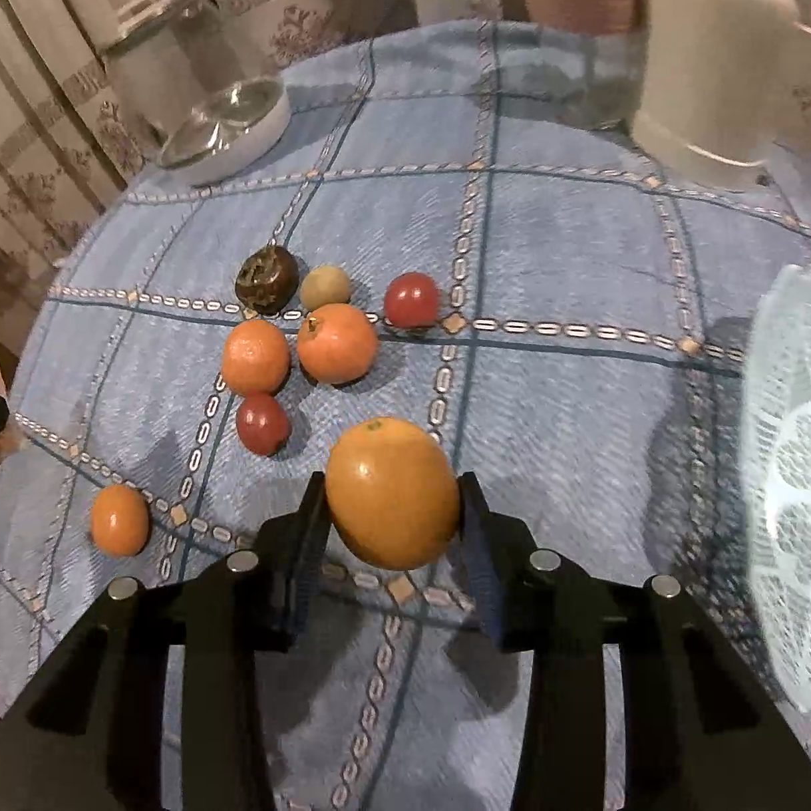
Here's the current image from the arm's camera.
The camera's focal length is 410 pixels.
If I'm looking through this camera, how far away is the dark round fruit at [267, 277], in cm? Reply in plain English. Answer: In this image, the depth of the dark round fruit at [267, 277] is roughly 22.8 centimeters.
To pick up the dark round fruit at [267, 277], how wide is it across, in cm? Reply in plain English. Answer: The dark round fruit at [267, 277] measures 4.2 centimeters across.
What's the distance from my viewpoint to the small orange at [119, 519], in cm? Reply in plain English. Answer: Along the camera's viewing axis, the small orange at [119, 519] is 17.6 centimeters out.
